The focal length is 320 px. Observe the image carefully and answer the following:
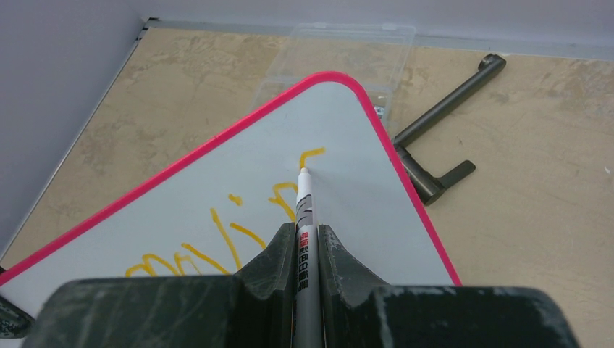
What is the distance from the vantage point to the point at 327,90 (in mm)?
173

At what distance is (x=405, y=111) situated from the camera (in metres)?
0.42

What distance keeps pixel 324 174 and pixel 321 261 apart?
0.10m

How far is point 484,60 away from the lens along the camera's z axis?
395 mm

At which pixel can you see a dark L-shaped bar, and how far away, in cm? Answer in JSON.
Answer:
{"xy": [442, 116], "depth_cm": 39.5}

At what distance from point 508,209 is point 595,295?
10.5 cm

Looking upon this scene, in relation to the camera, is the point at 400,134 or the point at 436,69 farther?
the point at 436,69

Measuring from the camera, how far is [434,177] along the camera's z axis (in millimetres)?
380

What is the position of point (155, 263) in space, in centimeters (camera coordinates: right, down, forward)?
(-9.9, 5.3, 19.6)

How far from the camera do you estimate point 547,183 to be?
1.121ft

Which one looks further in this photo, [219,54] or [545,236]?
[219,54]

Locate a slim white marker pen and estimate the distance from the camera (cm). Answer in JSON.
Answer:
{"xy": [305, 217], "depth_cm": 14.0}

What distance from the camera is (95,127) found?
0.61 meters

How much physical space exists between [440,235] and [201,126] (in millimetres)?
403

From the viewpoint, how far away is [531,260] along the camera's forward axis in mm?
319

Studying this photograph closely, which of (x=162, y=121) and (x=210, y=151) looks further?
(x=162, y=121)

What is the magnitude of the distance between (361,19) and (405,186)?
400mm

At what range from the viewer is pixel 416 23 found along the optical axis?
0.47 m

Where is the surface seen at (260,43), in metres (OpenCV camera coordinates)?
(-0.094, -0.242, 0.561)

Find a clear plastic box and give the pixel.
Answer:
(340, 43)
